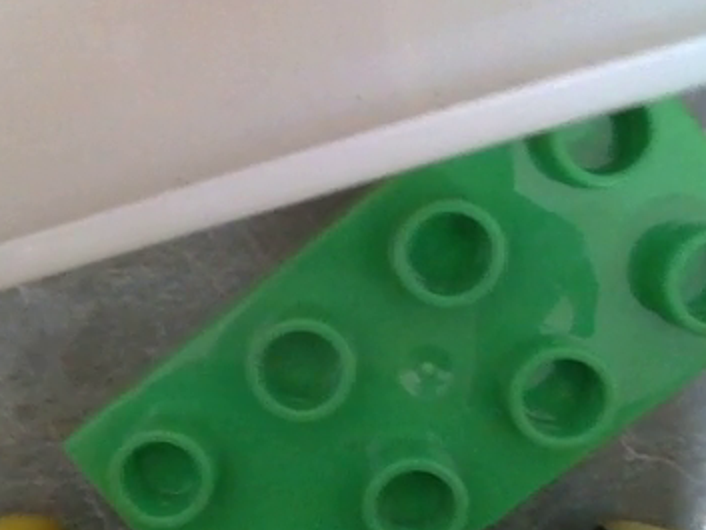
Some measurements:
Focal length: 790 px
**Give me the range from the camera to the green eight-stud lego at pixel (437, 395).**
7.2 cm from the camera.

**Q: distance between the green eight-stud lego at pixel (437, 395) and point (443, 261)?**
My estimate is 1.2 cm.

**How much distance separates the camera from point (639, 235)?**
The camera is 7.4 cm from point (639, 235).

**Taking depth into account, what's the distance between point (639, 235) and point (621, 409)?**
Best guess: 1.6 cm.

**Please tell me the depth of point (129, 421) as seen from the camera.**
7.3 cm from the camera.

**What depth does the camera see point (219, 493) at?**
Looks like 7.3 cm.

